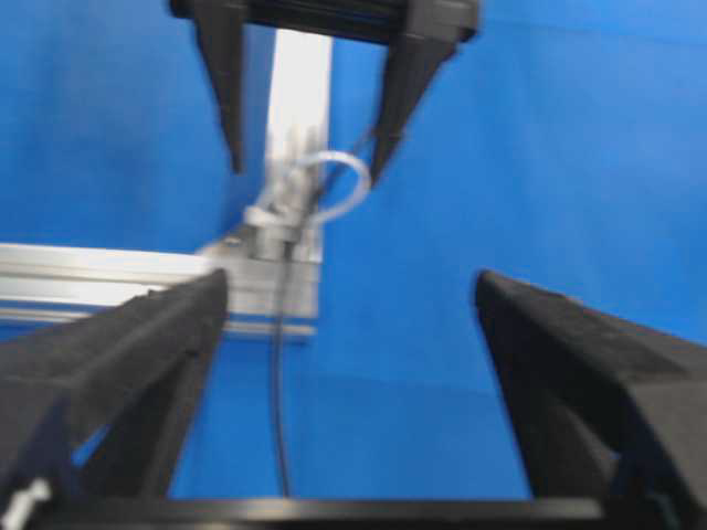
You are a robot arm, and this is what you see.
Let me know the depth of the surface at column 137, row 173. Answer in cm. about 38.2 cm
Quick one: depth of the surface at column 450, row 190? Answer in cm. about 40.6 cm
Give the depth of the surface at column 136, row 346 relative to the camera. Answer in cm. about 10.0 cm
closest to cam between the surface at column 681, row 60 and the surface at column 88, row 152? the surface at column 88, row 152
What's the camera's distance to the surface at column 540, row 208? Answer in cm. about 40.8 cm
Could you estimate how far the surface at column 323, row 256 is from the camera? Answer in cm. about 36.9 cm
how far is the surface at column 540, row 208 from the surface at column 136, row 346 in real life
Answer in cm. about 34.2 cm
